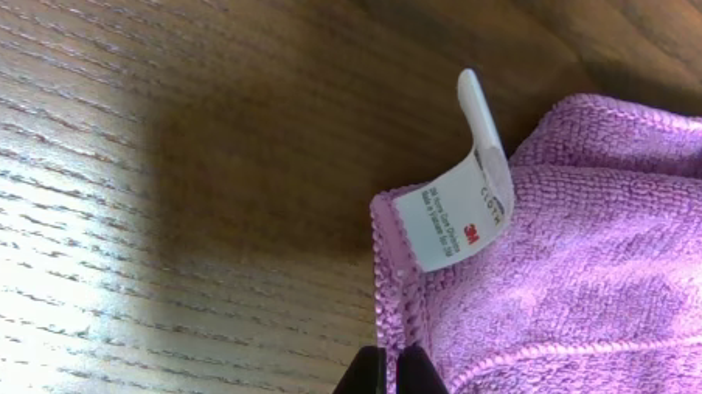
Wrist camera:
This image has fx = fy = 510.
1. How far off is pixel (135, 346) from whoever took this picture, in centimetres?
Roughly 11.0 centimetres.
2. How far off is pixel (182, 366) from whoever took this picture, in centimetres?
Roughly 11.4 centimetres.
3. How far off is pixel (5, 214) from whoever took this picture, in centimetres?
Roughly 9.7 centimetres.
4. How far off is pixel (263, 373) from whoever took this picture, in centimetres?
Roughly 12.0 centimetres.
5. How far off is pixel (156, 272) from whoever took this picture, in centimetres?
Roughly 10.7 centimetres.
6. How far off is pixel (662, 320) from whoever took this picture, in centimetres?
Roughly 13.8 centimetres.
